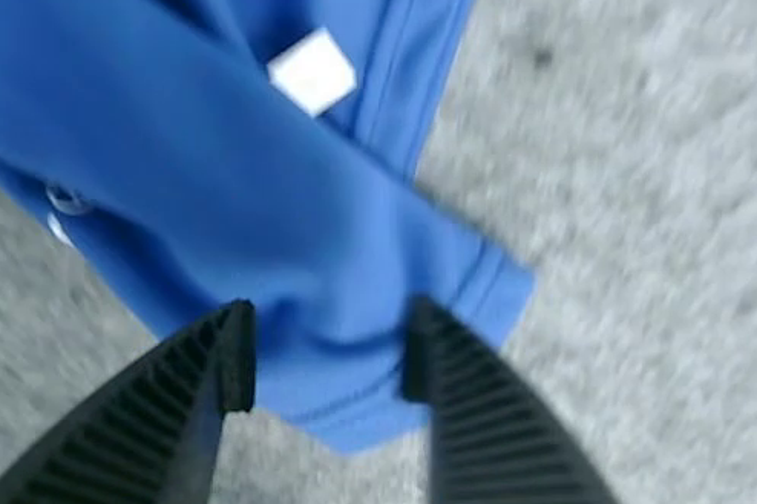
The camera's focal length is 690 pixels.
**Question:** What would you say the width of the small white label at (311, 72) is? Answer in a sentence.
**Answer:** The width of the small white label at (311, 72) is 1.9 centimeters.

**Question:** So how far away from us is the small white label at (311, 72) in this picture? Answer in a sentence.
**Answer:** The small white label at (311, 72) has a depth from the camera of 18.4 centimeters.

